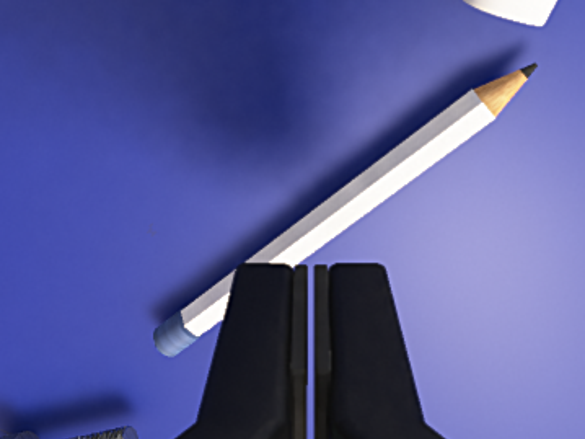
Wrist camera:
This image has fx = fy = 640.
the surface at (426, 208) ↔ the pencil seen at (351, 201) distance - 0.018 m
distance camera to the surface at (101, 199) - 0.129 m
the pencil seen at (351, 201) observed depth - 0.120 m
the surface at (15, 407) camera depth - 0.160 m
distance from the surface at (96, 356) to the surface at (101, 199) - 0.042 m
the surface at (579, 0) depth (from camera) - 0.105 m
